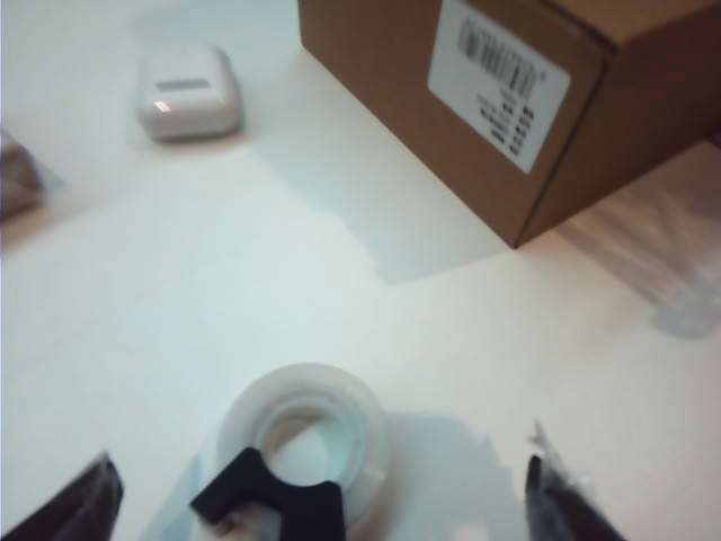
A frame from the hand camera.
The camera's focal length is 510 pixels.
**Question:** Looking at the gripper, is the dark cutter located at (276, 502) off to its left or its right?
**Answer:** left

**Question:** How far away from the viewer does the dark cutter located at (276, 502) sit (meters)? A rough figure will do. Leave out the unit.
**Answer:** 0.13

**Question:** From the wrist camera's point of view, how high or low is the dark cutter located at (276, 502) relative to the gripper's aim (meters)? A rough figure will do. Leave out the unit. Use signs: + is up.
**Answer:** -0.03

